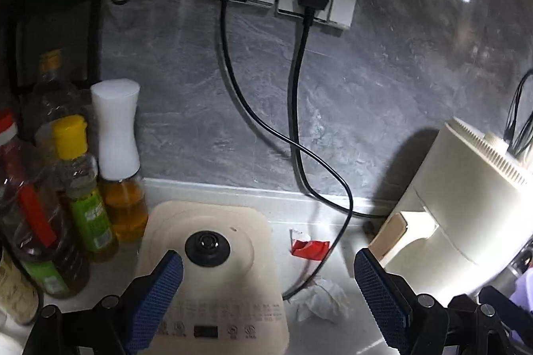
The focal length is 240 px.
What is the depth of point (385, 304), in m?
0.08
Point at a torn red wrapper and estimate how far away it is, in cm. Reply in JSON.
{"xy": [312, 250], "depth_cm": 33.8}
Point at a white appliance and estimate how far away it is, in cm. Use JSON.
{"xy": [226, 313], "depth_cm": 22.9}
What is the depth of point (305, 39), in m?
0.23
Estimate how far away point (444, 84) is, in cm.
28.8
